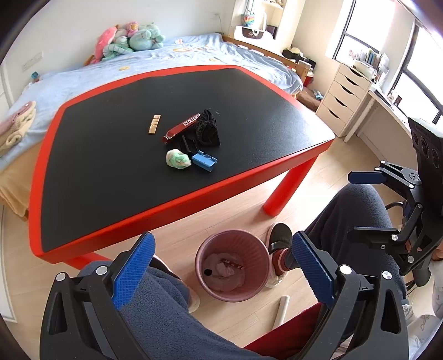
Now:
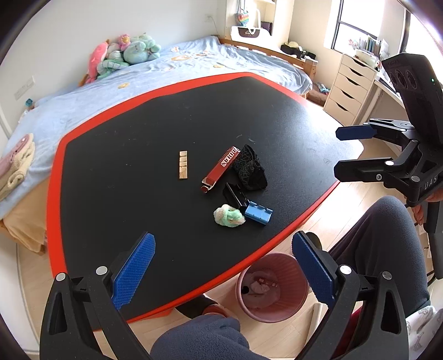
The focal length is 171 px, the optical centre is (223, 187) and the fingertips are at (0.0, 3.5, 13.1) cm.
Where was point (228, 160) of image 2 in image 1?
[189, 122]
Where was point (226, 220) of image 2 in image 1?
[174, 161]
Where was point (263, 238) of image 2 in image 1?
[206, 182]
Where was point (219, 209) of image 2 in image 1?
[170, 151]
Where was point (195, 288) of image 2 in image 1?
[133, 215]
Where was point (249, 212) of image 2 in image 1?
[195, 158]
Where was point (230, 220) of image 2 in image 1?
[178, 161]
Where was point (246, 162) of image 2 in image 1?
[202, 122]
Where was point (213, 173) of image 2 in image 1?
[175, 129]
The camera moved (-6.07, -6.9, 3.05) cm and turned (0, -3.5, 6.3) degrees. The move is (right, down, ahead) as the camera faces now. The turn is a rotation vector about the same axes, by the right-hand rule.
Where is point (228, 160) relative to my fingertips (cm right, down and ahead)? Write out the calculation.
Match in image 1: (189, 122)
Lens distortion: too large to triangulate
Estimated depth ~ 25.6 cm
Right of the camera = (x - centre x) * depth / focal length = (228 - 223) * 25.6 / 171 = 0.7 cm
Down from the camera = (y - centre y) * depth / focal length = (160 - 187) * 25.6 / 171 = -4.0 cm
Offset = (right, down, depth) - fingertips = (0.7, -4.0, 25.6) - (0.0, 3.5, 13.1) = (0.7, -7.5, 12.5) cm
Is that point where the fingertips would close? no
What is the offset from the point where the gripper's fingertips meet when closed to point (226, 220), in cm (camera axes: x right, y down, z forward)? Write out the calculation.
Match in image 1: (174, 161)
Lens distortion: small
With the camera's turn undone = (174, 161) rotated by (0, 3.5, -6.3) degrees = (183, 166)
Shift in y = 166 - 220 = -54 px
Pixels from centre = 166 - 187 = -21 px
Depth = (focal length * move down - pixels from centre * move ahead) / shift = (171 * (-6.9) - (-21) * 3.05) / (-54) = (-1179.9 - (-64.05)) / (-54) = -1115.85 / (-54) = 20.7 cm
Right of the camera = (x - centre x) * depth / focal length = (226 - 223) * 20.7 / 171 = 0.4 cm
Down from the camera = (y - centre y) * depth / focal length = (220 - 187) * 20.7 / 171 = 4.0 cm
Offset = (right, down, depth) - fingertips = (0.4, 4.0, 20.7) - (0.0, 3.5, 13.1) = (0.4, 0.5, 7.6) cm
Is that point where the fingertips would close? no
